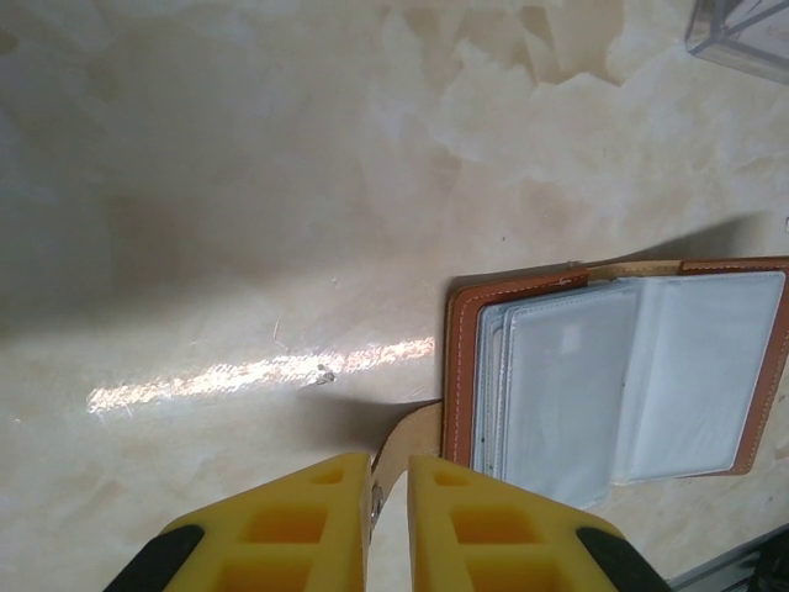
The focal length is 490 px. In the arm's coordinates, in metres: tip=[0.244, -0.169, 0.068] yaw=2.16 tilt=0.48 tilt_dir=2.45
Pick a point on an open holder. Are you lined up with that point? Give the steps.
Open holder: at (459, 358)
Spot straight below the gripper: (304, 362)
Error right in the picture ~ 0.050 m
Error up in the picture ~ -0.007 m
Picture right, in the arm's axes = (cos(yaw), sin(yaw)) = (cos(2.16), sin(2.16)) = (-0.556, 0.831)
Picture up, in the arm's axes = (-sin(yaw), cos(yaw)) = (-0.831, -0.556)
Move = error right * picture right + error up * picture up = 0.050 * (-0.556, 0.831) + (-0.007) * (-0.831, -0.556) = (-0.022, 0.045) m
Goal = tip + move = (0.244, -0.169) + (-0.022, 0.045) = (0.222, -0.124) m
Distance to move = sqrt((-0.022)**2 + 0.045**2) = 0.050 m
Lined up (within 0.02 m)? 0.050 >= 0.02, so no
